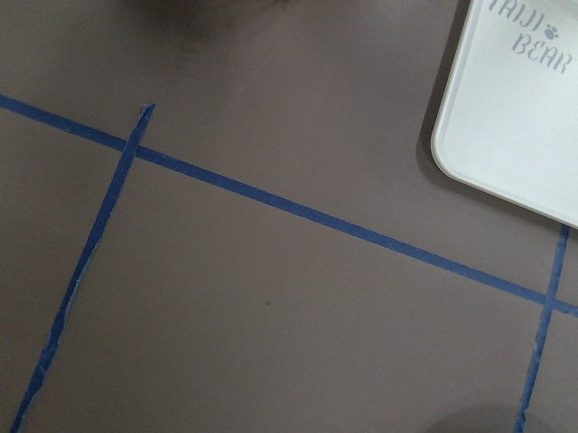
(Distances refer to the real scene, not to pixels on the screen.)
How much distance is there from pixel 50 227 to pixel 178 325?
0.124 metres

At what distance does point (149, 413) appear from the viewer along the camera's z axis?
1.068 ft

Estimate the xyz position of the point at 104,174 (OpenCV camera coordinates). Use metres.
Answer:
(-0.147, -0.035, 0.334)

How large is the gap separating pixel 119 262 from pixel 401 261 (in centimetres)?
23.6

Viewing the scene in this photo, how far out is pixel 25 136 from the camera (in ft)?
1.071

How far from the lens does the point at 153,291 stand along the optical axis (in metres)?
0.333

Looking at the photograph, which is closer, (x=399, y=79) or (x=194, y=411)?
(x=194, y=411)

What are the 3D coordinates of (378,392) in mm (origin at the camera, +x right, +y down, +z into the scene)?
(76, 148, 358)

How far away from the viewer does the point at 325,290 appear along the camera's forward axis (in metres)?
0.357

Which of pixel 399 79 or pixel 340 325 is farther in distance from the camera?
pixel 399 79

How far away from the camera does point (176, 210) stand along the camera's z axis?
0.342m

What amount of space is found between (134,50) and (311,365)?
300mm

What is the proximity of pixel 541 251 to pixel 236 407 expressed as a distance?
0.311 metres

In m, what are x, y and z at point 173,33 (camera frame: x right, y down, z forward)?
(-0.097, -0.156, 0.353)

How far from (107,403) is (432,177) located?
33.0 cm

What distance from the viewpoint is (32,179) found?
1.066ft

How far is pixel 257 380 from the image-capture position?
34.2 centimetres

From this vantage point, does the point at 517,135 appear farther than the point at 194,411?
Yes

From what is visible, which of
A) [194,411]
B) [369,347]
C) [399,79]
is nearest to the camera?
[194,411]

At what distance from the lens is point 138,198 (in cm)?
33.7

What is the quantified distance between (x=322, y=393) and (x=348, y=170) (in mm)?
191

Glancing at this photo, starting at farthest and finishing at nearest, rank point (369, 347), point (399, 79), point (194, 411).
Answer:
point (399, 79) → point (369, 347) → point (194, 411)

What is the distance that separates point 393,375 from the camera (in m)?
0.362
